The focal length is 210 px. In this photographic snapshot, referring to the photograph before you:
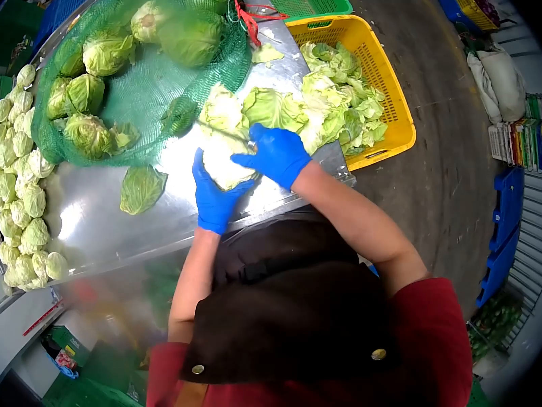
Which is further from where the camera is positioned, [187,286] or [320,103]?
[320,103]

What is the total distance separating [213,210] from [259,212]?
5.50 inches

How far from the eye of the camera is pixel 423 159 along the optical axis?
1281mm

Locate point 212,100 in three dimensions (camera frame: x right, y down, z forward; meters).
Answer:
(-0.121, -0.216, 0.388)

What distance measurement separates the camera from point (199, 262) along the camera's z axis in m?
0.356

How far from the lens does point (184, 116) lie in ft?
1.345

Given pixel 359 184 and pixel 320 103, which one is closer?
pixel 320 103

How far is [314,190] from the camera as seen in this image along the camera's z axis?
306mm

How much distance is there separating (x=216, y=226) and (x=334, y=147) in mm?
328

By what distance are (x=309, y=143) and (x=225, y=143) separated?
18.5cm

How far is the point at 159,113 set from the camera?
1.434ft

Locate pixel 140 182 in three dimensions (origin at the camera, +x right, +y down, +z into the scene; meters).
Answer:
(-0.317, -0.050, 0.434)

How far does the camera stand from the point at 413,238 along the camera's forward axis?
1.515 metres

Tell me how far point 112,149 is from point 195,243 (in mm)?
352

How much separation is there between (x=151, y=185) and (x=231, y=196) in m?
0.235

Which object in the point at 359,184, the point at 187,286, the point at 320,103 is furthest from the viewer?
the point at 359,184

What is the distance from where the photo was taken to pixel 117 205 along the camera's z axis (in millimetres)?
483

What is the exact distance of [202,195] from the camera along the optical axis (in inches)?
14.66

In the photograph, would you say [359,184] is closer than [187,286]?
No

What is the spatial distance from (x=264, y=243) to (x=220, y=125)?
0.868 feet

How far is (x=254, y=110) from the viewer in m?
0.447

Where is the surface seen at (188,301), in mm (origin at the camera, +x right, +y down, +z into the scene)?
(-144, 176, 323)

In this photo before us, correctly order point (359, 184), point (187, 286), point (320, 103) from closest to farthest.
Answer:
point (187, 286) < point (320, 103) < point (359, 184)
